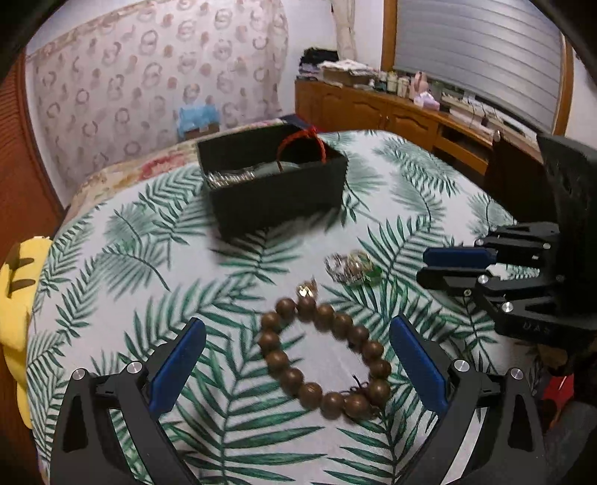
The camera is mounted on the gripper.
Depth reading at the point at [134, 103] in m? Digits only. 1.185
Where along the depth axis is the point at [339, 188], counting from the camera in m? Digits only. 0.214
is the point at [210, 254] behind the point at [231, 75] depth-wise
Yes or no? No.
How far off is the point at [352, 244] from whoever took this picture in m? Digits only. 0.200
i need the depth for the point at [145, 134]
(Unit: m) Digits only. 1.418
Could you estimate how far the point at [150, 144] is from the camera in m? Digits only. 1.505
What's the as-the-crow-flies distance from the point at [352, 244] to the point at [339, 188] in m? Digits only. 0.058
